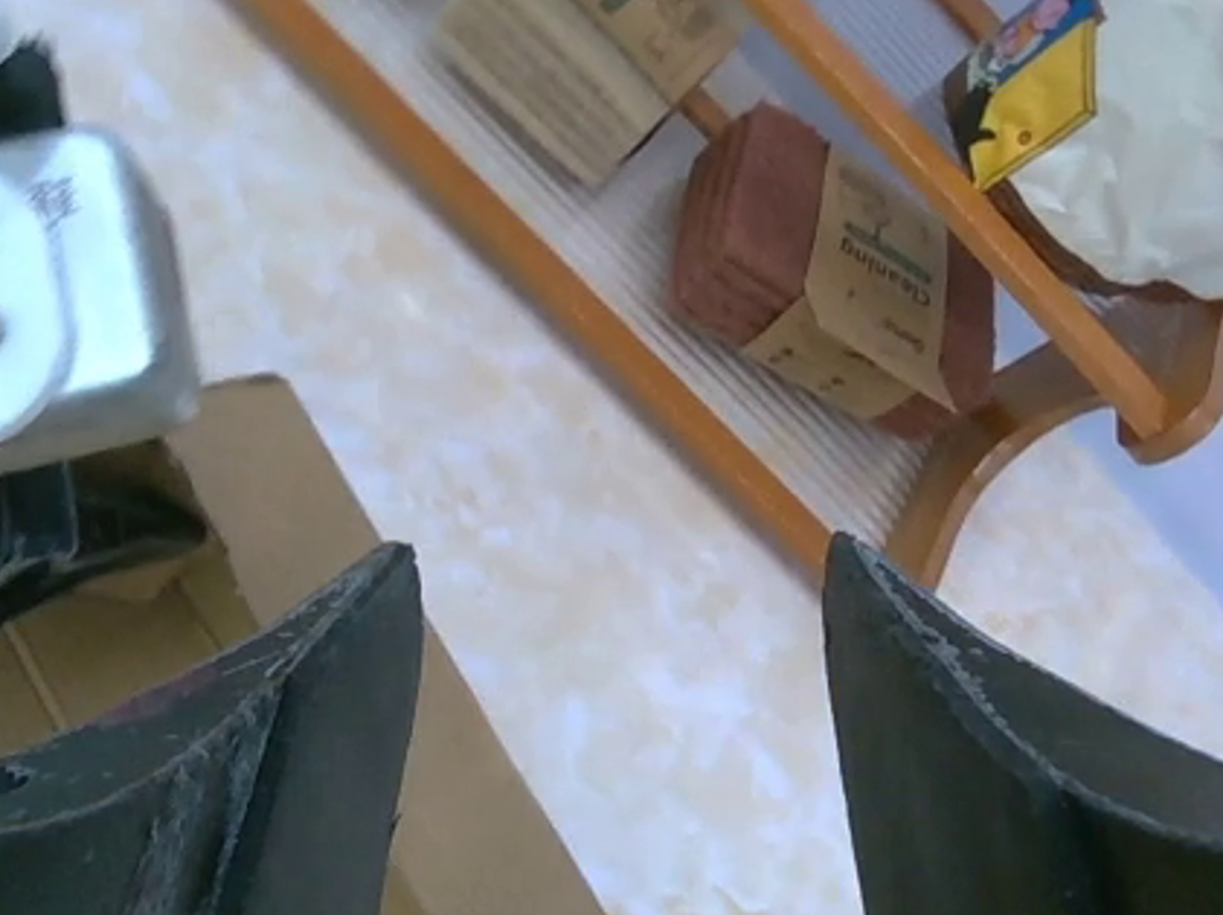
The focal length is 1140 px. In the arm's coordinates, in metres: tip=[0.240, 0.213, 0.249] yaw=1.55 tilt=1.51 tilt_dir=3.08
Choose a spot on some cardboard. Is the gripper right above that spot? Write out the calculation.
Cardboard: pixel (864, 329)
Going straight down, the gripper lands at: (169, 905)
Offset right in the image ≈ 0.212 m
Offset up in the image ≈ 0.241 m
Image right, in the arm's axes = (cos(yaw), sin(yaw)) = (cos(1.55), sin(1.55)) = (0.021, 1.000)
Image up, in the arm's axes = (-sin(yaw), cos(yaw)) = (-1.000, 0.021)
Move = offset right * image right + offset up * image up = 0.212 * (0.021, 1.000) + 0.241 * (-1.000, 0.021) = (-0.237, 0.217) m
New position = tip + move = (0.240, 0.213) + (-0.237, 0.217) = (0.003, 0.430) m
Distance to move = sqrt((-0.237)^2 + 0.217^2) = 0.321 m
Lined up (within 0.02 m)? 0.321 >= 0.02, so no
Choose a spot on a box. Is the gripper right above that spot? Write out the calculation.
Box: pixel (585, 21)
Going straight down, the gripper lands at: (169, 905)
Offset right in the image ≈ 0.067 m
Offset up in the image ≈ 0.338 m
Image right, in the arm's axes = (cos(yaw), sin(yaw)) = (cos(1.55), sin(1.55)) = (0.021, 1.000)
Image up, in the arm's axes = (-sin(yaw), cos(yaw)) = (-1.000, 0.021)
Move = offset right * image right + offset up * image up = 0.067 * (0.021, 1.000) + 0.338 * (-1.000, 0.021) = (-0.337, 0.074) m
New position = tip + move = (0.240, 0.213) + (-0.337, 0.074) = (-0.097, 0.287) m
Distance to move = sqrt((-0.337)^2 + 0.074^2) = 0.345 m
Lined up (within 0.02 m)? 0.345 >= 0.02, so no
